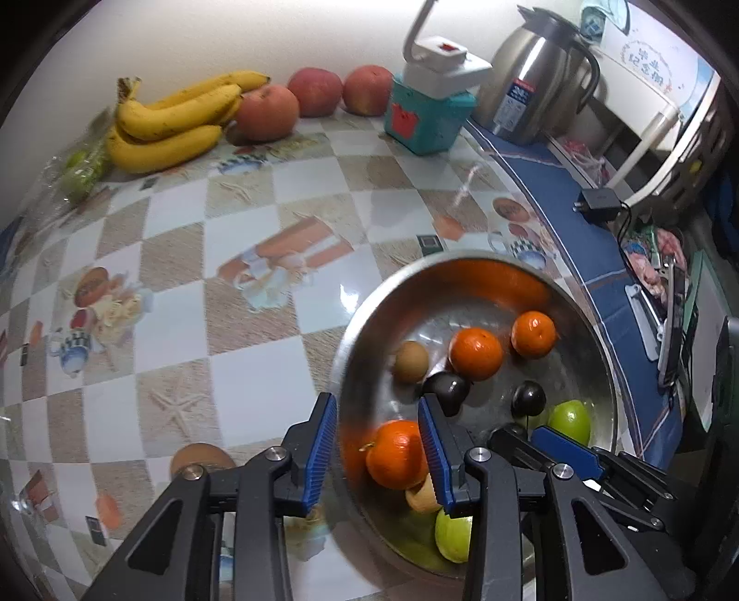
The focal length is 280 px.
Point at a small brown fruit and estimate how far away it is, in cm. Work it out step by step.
Location: (410, 362)
Endpoints: (410, 340), (410, 384)
Apparent span = 384 - 340 = 44 px
Physical span ~ 2.8 cm
Distance from the camera = focal length * physical span / apparent span = 280 * 2.8 / 44 = 17.8 cm
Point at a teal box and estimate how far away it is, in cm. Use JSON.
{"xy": [427, 120], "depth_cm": 24.2}
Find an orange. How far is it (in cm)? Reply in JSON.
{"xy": [397, 456], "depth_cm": 13.3}
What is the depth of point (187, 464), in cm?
13.8
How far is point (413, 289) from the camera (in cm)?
18.4
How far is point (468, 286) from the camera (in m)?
0.208
